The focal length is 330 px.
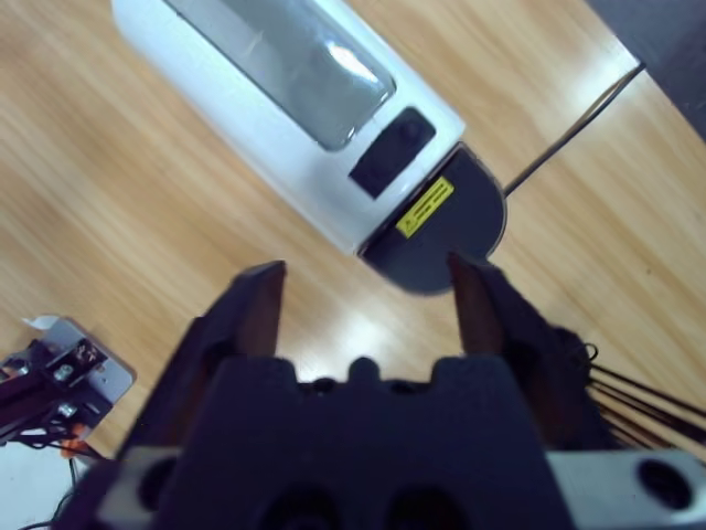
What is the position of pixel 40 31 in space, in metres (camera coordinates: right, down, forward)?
(-0.363, -0.281, 0.343)

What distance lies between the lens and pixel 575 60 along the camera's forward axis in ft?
1.258

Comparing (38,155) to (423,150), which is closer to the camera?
(423,150)

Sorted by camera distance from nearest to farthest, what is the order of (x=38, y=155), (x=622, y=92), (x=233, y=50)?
(x=233, y=50) → (x=38, y=155) → (x=622, y=92)

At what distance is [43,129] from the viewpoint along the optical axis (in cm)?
35.3

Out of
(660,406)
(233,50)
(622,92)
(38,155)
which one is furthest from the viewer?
(660,406)

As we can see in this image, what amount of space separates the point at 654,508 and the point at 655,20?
1837mm

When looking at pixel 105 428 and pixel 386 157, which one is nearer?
pixel 386 157

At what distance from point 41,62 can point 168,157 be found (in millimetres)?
180

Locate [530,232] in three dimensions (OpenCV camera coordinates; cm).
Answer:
(20.4, -5.8, 39.8)

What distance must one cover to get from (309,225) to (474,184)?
211 millimetres

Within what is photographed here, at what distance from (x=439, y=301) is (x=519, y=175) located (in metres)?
0.178

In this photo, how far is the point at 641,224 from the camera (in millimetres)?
406

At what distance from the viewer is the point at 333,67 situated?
164mm

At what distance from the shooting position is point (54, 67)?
34.8 cm

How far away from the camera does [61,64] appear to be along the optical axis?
34.9 cm

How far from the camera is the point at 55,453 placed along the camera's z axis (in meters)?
0.379

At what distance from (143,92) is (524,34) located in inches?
17.29

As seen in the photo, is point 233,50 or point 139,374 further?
point 139,374

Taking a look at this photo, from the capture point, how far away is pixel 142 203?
36.7 centimetres

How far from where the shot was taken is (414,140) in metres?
0.166

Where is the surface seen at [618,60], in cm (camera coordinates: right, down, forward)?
(31.1, -26.7, 38.6)

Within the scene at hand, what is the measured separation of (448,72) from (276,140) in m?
0.300
